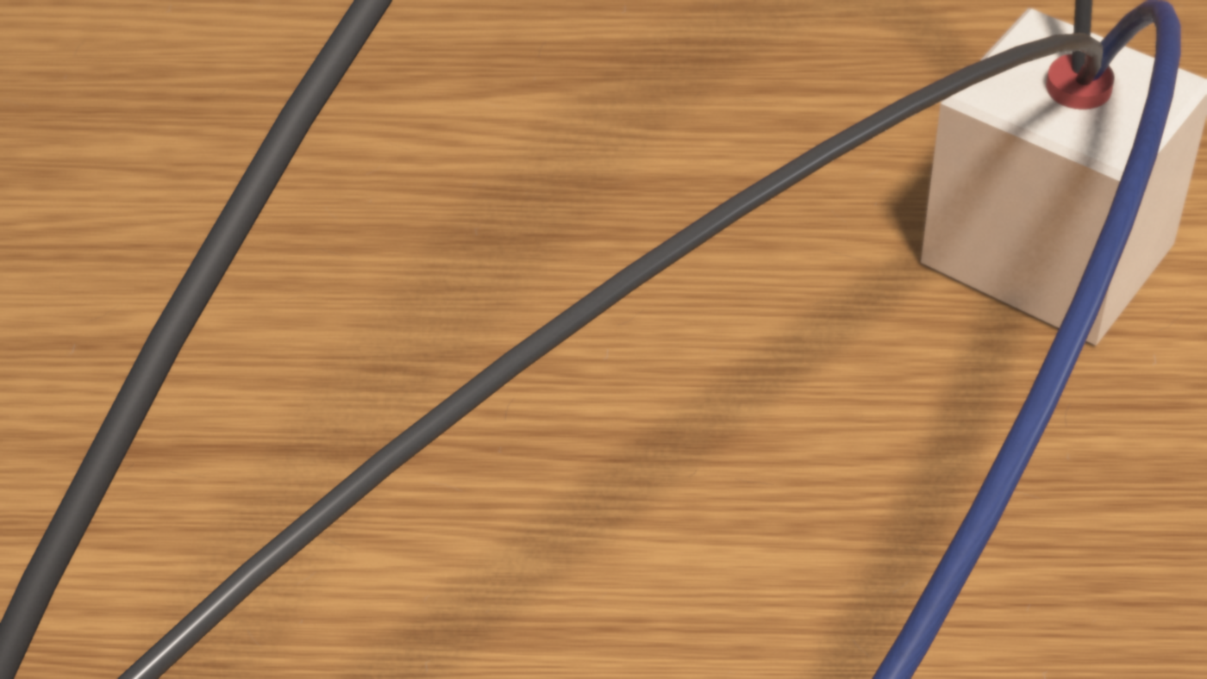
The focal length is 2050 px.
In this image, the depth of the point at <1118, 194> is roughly 0.44 metres.
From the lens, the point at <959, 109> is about 0.58 metres away.
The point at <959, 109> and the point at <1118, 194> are 0.14 metres apart.
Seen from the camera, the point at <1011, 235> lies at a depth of 0.60 metres.
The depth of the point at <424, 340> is 0.62 metres.
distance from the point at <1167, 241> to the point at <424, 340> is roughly 0.23 metres
